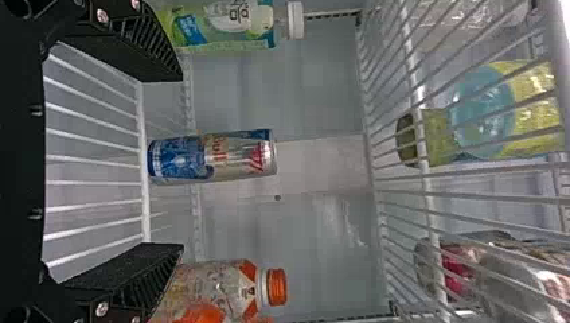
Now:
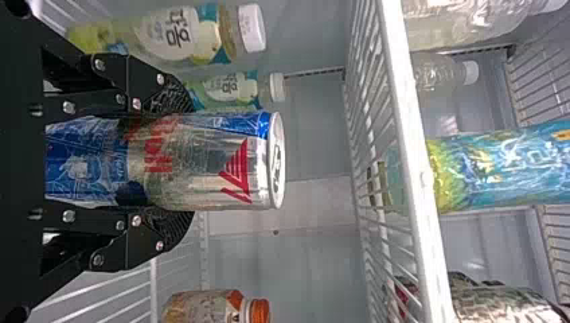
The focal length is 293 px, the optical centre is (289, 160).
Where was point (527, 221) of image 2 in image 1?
[539, 182]
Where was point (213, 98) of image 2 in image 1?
[216, 29]
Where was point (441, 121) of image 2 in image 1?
hidden
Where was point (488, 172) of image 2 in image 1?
out of view
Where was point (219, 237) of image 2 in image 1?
[214, 205]
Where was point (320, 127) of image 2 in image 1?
[329, 79]
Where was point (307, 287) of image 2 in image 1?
[313, 255]
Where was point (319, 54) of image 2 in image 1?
out of view
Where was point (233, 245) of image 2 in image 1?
[229, 212]
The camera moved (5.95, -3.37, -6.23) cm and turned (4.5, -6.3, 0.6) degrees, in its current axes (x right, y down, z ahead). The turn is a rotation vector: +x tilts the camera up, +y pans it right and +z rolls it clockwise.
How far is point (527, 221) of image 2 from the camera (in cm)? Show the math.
Same point in image 1: (539, 182)
Lens distortion: small
With the camera's turn undone = (539, 182) rotated by (-4.5, 6.3, -0.6) degrees = (604, 206)
Disparity in x = 604 − 527 = 77 px
Pixels from centre = 604 − 289 = 315 px
Depth = (focal length × move right − pixels from centre × move ahead) ÷ disparity = (293 × 5.95 − 315 × (-6.23)) ÷ 77 = (1743.35 − (-1962.45)) ÷ 77 = 3705.8 ÷ 77 = 48.1 cm
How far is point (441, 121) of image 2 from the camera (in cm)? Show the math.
Same point in image 1: hidden, so can't triangulate
Estimated depth ≈ 51.9 cm
